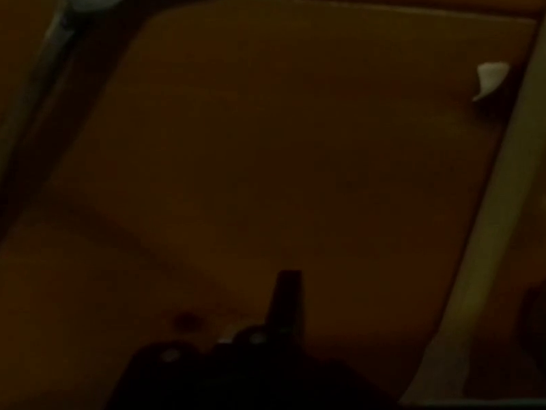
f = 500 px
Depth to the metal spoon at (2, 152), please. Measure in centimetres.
~13.7 cm.
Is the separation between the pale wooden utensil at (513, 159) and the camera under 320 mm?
Yes.
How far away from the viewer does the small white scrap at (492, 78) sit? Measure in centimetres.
~13.5 cm.
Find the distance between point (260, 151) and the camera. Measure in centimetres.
~14.2 cm.
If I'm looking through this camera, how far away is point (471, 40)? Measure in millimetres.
~129 mm.
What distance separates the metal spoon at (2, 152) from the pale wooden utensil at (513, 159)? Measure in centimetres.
~14.1 cm.
